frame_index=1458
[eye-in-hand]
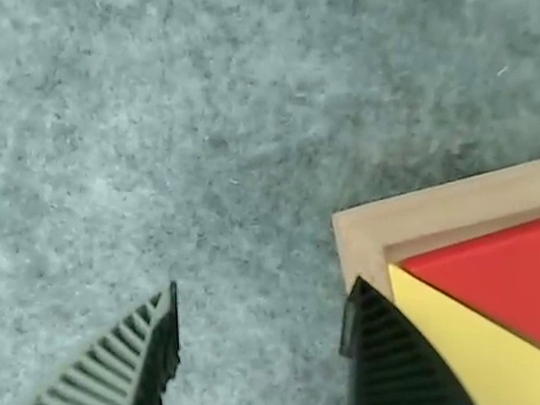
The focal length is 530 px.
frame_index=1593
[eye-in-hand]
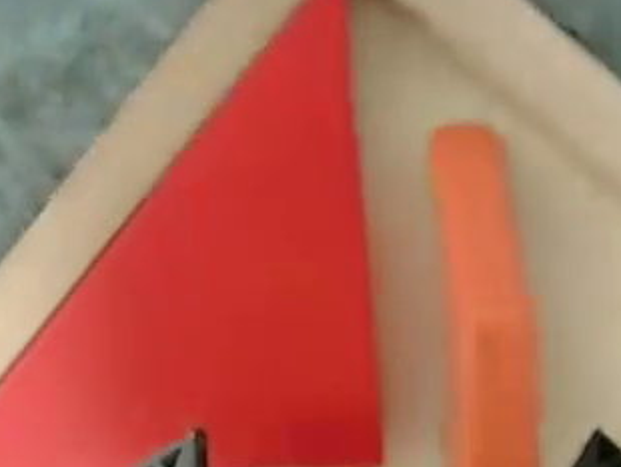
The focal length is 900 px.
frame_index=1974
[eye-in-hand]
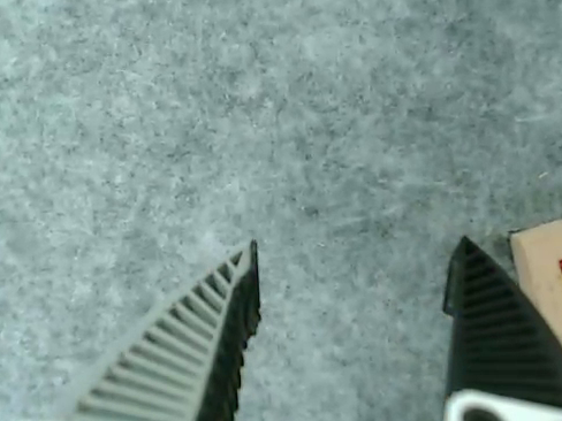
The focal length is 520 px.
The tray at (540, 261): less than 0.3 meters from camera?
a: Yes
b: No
a: Yes
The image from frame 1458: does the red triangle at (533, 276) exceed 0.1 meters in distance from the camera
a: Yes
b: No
a: Yes
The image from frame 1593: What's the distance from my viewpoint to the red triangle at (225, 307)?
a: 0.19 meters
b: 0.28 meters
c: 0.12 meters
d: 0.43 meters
c: 0.12 meters
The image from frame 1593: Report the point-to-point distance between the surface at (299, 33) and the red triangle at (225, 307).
0.04 meters
